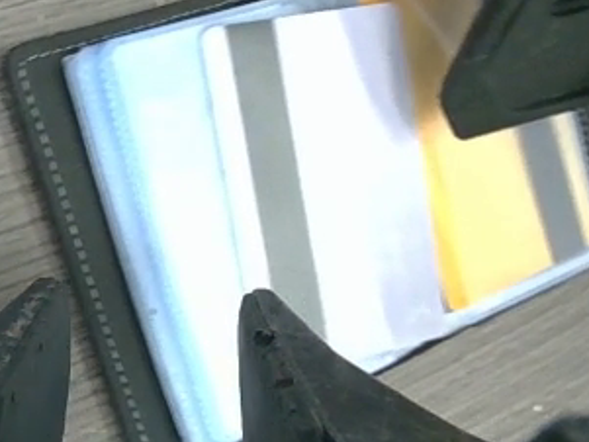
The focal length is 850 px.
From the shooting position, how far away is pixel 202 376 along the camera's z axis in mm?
190

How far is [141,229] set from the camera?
0.595 feet

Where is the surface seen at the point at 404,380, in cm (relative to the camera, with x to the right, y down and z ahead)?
(2.8, 4.2, 23.1)

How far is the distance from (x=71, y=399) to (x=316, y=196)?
7.4 cm

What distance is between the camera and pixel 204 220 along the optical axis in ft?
0.62

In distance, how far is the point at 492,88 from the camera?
19.4 centimetres

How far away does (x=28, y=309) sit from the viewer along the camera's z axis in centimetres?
12.6

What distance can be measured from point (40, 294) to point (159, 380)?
58 millimetres

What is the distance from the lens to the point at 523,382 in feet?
0.83

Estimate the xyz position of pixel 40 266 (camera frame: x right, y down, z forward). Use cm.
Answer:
(-5.6, 1.0, 18.1)

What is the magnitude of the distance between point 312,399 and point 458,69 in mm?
120

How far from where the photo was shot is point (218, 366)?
19.2 centimetres

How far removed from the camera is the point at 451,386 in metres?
0.24

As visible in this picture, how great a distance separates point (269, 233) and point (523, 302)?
8.8 cm

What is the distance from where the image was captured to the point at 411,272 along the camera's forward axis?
219 mm

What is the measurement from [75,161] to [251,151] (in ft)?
0.14

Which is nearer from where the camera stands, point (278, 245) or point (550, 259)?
point (278, 245)

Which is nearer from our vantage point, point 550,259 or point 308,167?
point 308,167

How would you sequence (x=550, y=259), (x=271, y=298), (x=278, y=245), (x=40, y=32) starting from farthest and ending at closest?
(x=550, y=259) → (x=278, y=245) → (x=40, y=32) → (x=271, y=298)

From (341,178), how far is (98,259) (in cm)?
6.3

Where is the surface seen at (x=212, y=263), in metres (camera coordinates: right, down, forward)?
(-0.019, 0.009, 0.191)

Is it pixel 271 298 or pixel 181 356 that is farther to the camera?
pixel 181 356

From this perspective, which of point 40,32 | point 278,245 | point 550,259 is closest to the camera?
point 40,32
